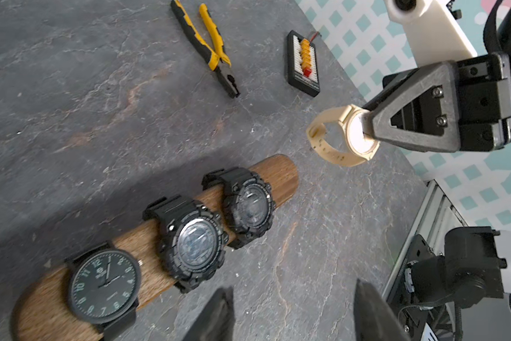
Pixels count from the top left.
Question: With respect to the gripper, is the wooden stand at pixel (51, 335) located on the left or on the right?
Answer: left

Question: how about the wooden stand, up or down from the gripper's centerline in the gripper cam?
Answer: down

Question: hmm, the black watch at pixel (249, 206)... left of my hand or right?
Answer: left

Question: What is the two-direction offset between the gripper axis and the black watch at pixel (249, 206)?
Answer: 3.9 cm to the left; 8.9 cm down

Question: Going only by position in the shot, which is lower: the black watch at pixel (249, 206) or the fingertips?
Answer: the fingertips

